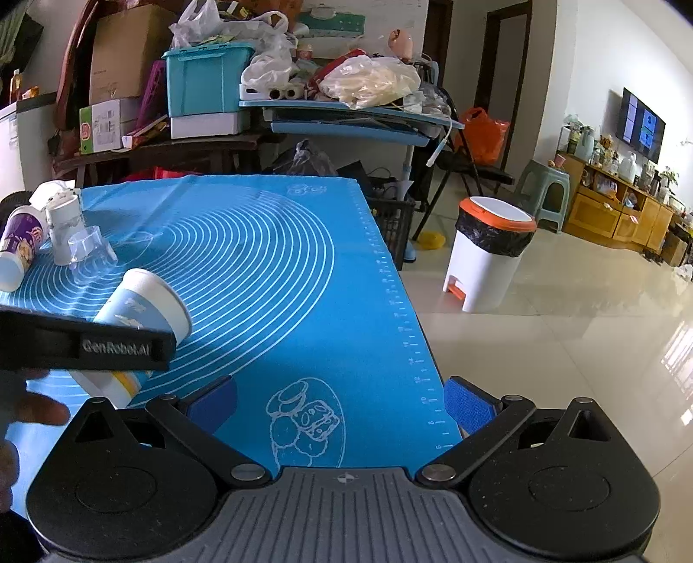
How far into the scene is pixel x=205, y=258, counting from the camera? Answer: around 32.4cm
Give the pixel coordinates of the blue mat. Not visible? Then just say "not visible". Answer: x=277, y=277
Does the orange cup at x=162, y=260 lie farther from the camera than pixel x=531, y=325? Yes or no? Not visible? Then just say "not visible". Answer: not visible
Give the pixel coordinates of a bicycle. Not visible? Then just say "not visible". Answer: not visible
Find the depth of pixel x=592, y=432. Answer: around 6.7cm
